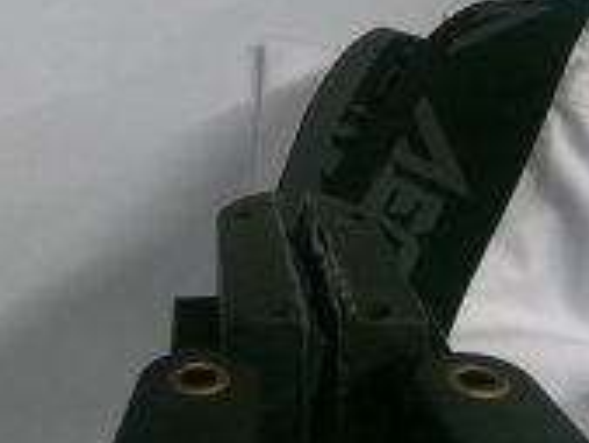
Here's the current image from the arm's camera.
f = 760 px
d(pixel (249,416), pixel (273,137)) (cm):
17.0
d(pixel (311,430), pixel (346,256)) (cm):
2.2
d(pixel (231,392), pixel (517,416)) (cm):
2.6
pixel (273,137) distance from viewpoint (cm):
23.2
